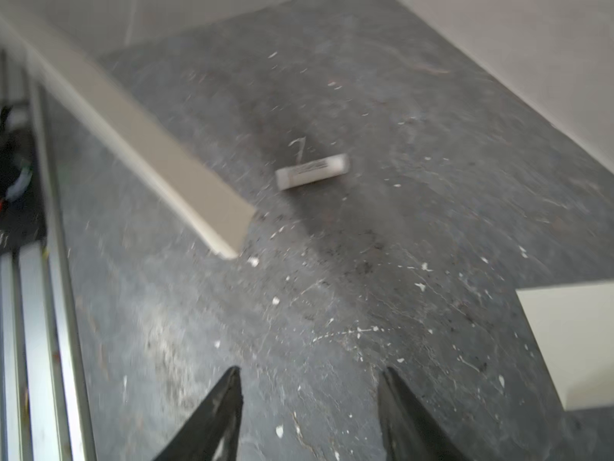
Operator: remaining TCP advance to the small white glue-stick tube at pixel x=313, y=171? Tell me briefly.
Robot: Approximately 27.3 cm.
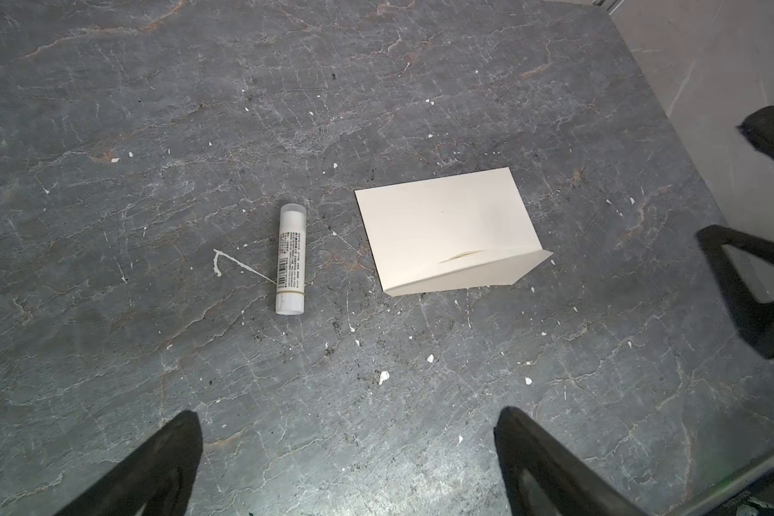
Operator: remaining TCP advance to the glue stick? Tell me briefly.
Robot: Approximately 18.2 cm.
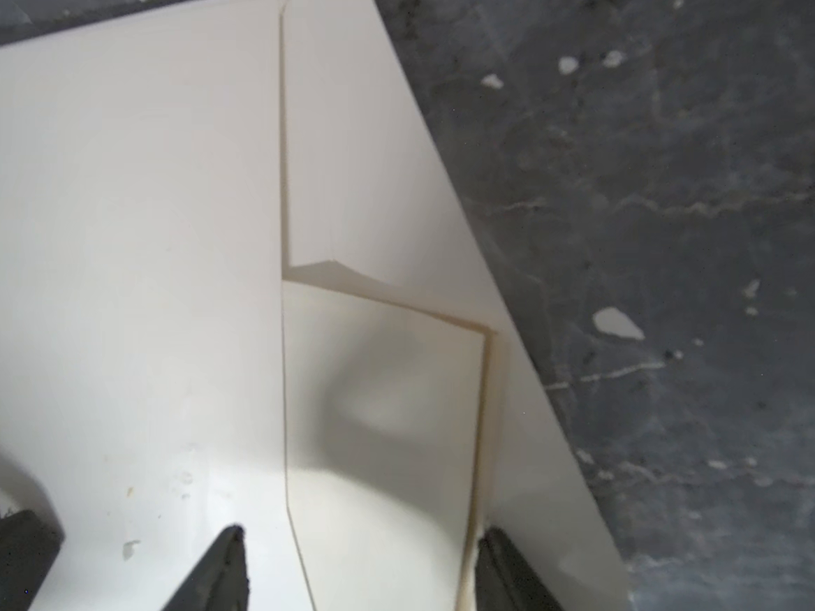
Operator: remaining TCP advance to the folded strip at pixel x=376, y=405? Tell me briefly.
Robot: Approximately 2.1 cm.
